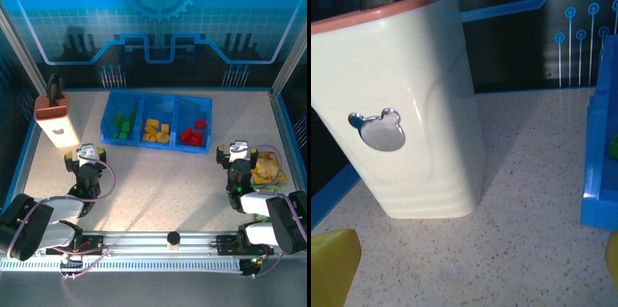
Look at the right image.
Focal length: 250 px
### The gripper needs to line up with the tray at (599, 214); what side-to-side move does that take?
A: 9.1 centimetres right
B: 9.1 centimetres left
A

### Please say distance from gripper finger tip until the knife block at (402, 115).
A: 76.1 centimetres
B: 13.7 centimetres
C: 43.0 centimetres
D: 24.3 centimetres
B

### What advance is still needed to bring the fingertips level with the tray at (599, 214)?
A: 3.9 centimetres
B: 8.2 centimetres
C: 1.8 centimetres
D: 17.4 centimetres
B

